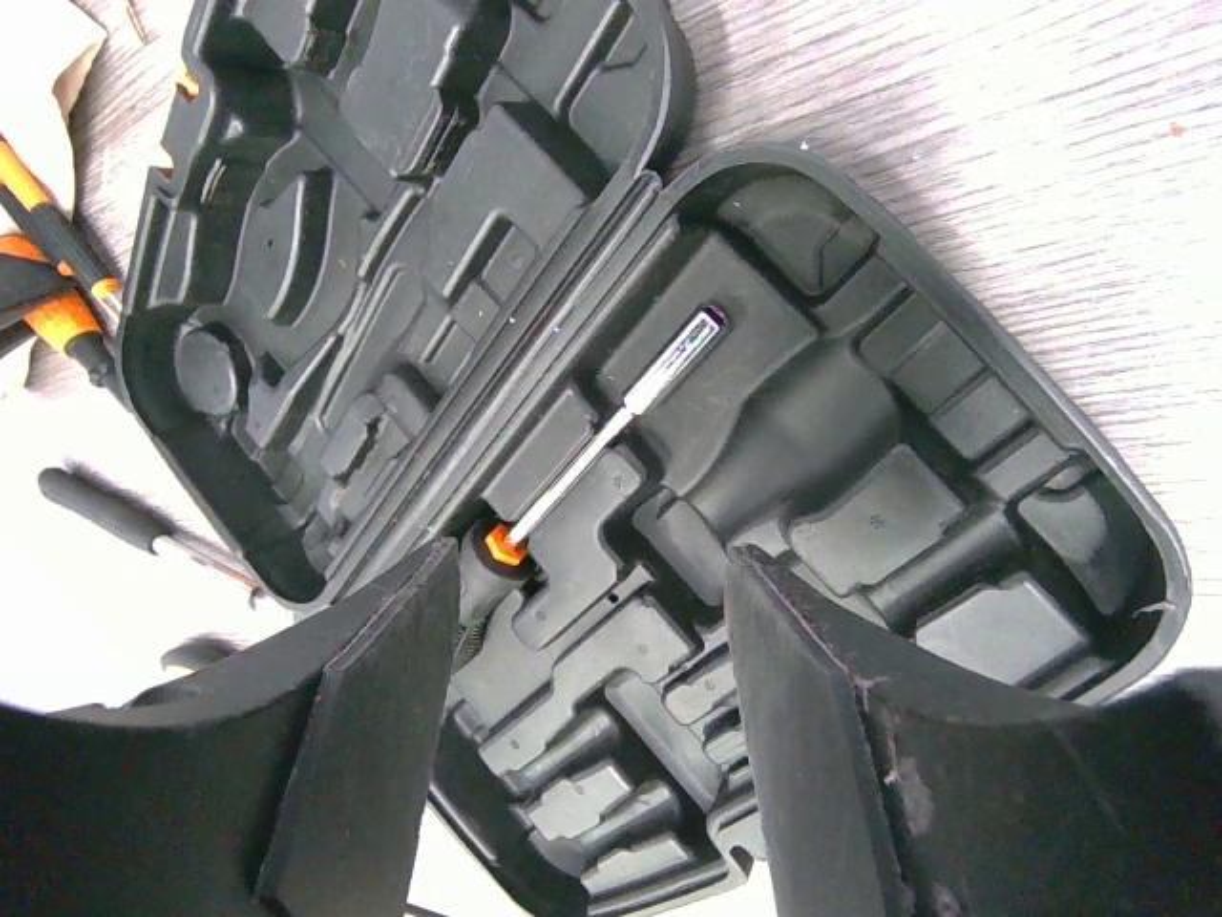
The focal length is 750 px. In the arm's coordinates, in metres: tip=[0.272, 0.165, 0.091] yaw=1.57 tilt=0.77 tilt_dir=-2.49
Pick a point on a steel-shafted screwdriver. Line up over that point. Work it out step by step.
Steel-shafted screwdriver: pixel (611, 430)
Spot straight below the gripper: (716, 474)
Error right in the picture ≈ -0.027 m
Error up in the picture ≈ 0.011 m
Picture right, in the arm's axes = (cos(yaw), sin(yaw)) = (cos(1.57), sin(1.57)) = (0.001, 1.000)
Picture up, in the arm's axes = (-sin(yaw), cos(yaw)) = (-1.000, 0.001)
Move = error right × picture right + error up × picture up = -0.027 × (0.001, 1.000) + 0.011 × (-1.000, 0.001) = (-0.011, -0.027) m
Target = tip + move = (0.272, 0.165) + (-0.011, -0.027) = (0.261, 0.138) m
Distance to move = √((-0.011)² + (-0.027)²) = 0.029 m
Lined up already (within 0.02 m)? 0.029 ≥ 0.02, so no
